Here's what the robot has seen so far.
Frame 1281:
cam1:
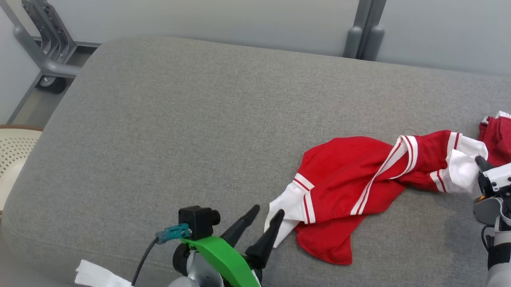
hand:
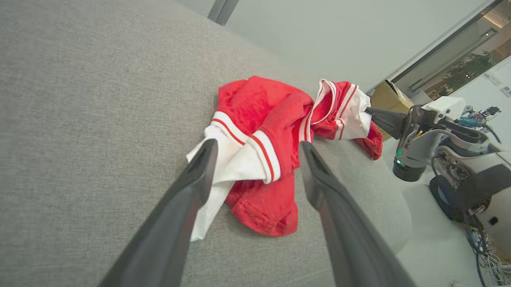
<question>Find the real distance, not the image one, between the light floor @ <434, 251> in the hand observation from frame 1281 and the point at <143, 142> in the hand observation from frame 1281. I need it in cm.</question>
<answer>approx 170.4 centimeters</answer>
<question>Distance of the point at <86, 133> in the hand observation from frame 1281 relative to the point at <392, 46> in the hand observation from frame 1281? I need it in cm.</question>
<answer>Roughly 116.9 centimeters in a straight line.</answer>
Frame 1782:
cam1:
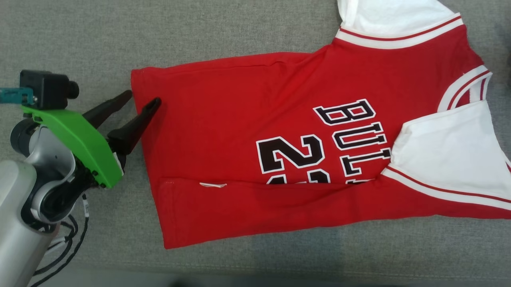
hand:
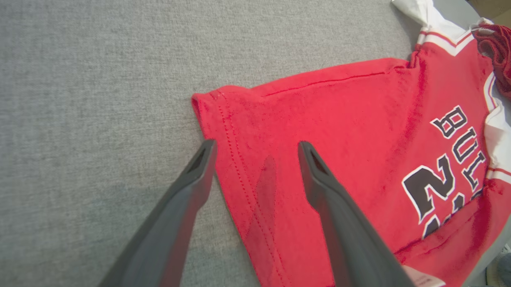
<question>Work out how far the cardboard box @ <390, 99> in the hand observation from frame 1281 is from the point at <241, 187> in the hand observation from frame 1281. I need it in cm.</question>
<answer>They're about 121.2 centimeters apart.</answer>
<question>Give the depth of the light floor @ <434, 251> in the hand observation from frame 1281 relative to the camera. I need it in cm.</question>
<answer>Looks like 121.2 centimeters.</answer>
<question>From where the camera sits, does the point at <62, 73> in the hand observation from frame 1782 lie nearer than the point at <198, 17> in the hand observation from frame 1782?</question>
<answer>yes</answer>
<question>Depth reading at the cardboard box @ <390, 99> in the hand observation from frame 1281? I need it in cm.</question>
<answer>The camera is 110.6 centimeters from the cardboard box @ <390, 99> in the hand observation from frame 1281.</answer>
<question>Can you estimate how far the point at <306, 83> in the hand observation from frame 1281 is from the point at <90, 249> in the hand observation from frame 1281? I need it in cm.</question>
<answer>Best guess: 47.0 centimeters.</answer>
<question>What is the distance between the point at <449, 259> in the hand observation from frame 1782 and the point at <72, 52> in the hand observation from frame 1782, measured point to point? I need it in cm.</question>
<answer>Straight line: 31.0 centimeters.</answer>
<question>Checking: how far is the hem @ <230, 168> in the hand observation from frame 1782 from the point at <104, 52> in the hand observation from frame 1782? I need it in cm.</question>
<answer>The distance is about 9.6 centimeters.</answer>
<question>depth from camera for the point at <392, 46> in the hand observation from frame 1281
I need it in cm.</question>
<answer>91.6 centimeters.</answer>
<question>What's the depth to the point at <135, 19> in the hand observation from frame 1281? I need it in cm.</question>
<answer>Estimated at 24.9 centimeters.</answer>
